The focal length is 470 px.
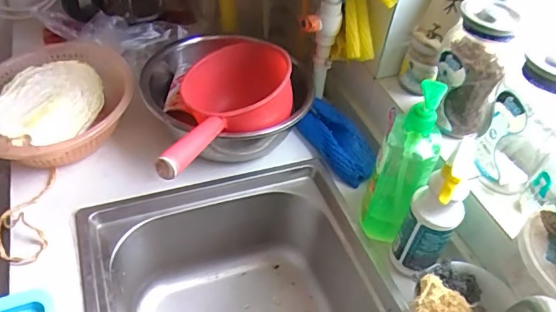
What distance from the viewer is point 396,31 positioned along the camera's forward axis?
753 mm

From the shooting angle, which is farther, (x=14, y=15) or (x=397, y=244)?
(x=14, y=15)

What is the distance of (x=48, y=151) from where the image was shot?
2.254 ft

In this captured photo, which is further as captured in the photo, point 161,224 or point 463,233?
point 161,224

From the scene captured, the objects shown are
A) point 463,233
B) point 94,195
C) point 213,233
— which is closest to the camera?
point 463,233

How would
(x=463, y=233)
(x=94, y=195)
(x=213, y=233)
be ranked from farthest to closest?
(x=213, y=233) > (x=94, y=195) > (x=463, y=233)

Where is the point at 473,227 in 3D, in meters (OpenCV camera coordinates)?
(0.270, 0.098, 0.650)

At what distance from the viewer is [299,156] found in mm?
835

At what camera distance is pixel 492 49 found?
0.67 meters

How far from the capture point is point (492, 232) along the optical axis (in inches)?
24.89

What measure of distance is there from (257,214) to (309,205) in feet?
0.30

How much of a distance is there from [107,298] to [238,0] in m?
0.66

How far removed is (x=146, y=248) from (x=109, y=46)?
0.38 meters

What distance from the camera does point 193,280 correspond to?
2.749 ft

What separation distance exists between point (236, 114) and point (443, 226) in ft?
1.06

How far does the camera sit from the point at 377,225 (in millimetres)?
703

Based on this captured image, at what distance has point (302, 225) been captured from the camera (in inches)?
32.13

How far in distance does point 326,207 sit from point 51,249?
42.9 centimetres

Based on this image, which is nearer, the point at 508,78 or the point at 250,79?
the point at 508,78

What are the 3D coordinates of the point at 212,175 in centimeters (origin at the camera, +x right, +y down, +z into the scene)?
(-10.9, 3.2, 78.1)

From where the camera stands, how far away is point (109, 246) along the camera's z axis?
701 mm

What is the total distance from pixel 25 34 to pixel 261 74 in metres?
0.59

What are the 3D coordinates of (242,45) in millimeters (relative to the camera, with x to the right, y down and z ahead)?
(-62, -191, 816)
